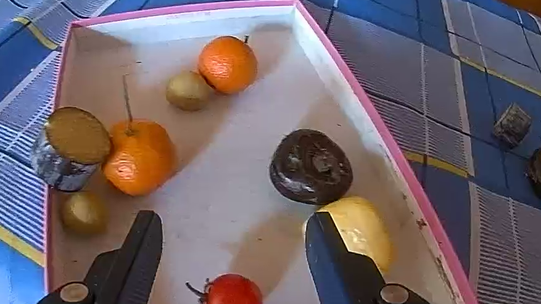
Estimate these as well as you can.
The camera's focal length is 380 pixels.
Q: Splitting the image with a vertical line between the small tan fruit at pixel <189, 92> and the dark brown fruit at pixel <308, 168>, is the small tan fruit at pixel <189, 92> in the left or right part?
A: left
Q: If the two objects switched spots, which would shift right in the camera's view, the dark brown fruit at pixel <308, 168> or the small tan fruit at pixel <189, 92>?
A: the small tan fruit
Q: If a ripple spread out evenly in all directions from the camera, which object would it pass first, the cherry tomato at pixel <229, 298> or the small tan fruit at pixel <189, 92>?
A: the cherry tomato
